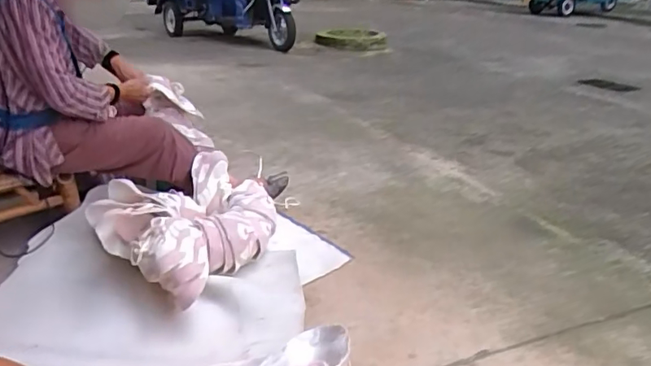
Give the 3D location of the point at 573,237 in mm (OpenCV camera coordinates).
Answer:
(849, 185, 1774)

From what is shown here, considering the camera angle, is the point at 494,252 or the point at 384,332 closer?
the point at 384,332

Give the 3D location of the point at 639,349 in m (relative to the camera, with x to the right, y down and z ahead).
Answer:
(0.755, 0.401, 1.246)

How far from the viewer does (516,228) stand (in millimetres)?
1791

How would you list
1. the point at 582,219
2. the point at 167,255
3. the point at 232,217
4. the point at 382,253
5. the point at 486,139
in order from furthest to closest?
the point at 486,139
the point at 582,219
the point at 382,253
the point at 232,217
the point at 167,255

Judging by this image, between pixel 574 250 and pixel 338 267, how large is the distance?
2.617 ft

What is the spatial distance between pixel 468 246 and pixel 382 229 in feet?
0.91

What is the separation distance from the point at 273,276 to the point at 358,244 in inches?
13.79

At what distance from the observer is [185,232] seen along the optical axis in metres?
1.29

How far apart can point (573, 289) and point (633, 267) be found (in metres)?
0.30

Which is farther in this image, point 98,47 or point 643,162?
point 643,162

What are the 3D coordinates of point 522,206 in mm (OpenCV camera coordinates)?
(741, 90, 1951)

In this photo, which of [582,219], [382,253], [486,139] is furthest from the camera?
[486,139]

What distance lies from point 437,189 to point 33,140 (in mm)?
1431

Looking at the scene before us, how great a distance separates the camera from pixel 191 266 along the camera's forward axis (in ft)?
3.87

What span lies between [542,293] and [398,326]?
454 mm

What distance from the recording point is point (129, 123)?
1.49 meters

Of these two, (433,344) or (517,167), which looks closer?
(433,344)

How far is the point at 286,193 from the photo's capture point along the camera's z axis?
187.3 cm

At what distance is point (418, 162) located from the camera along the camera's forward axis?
2.37 m

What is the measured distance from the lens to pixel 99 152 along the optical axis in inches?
55.77

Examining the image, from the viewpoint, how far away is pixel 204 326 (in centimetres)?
122.4

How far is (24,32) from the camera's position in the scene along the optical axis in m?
1.17
